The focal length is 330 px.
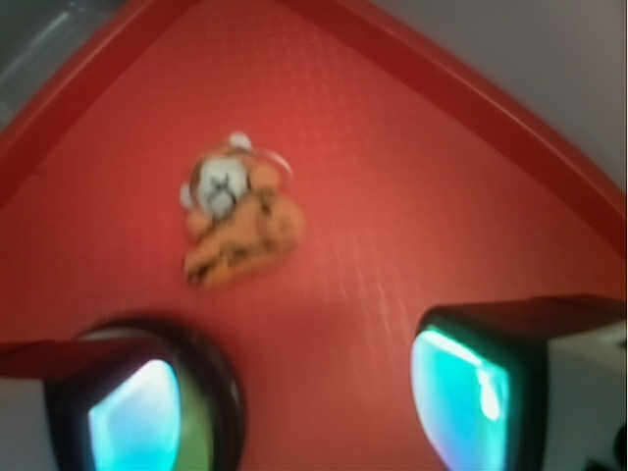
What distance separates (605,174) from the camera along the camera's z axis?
143mm

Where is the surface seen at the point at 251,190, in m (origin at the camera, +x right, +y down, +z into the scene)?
(-0.017, -0.019, 0.122)

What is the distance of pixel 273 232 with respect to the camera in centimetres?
11.8

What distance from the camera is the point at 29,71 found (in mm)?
156

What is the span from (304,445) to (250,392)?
0.031 metres

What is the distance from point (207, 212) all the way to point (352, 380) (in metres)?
0.091

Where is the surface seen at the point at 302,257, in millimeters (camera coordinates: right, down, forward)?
(2, 8, 143)

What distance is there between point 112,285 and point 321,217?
97mm

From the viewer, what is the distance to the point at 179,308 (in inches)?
5.40

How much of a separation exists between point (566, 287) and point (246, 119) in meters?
0.173

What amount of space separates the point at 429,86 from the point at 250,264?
12.3 cm

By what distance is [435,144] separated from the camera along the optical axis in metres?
0.157

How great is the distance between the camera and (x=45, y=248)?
140mm

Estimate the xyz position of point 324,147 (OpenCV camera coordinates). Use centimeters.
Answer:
(1.2, -4.4, 15.4)

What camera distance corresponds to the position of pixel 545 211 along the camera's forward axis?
0.152 m

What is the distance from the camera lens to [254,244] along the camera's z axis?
120 mm

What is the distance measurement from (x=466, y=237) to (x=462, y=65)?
0.273 ft

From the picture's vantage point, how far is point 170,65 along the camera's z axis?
0.160 m
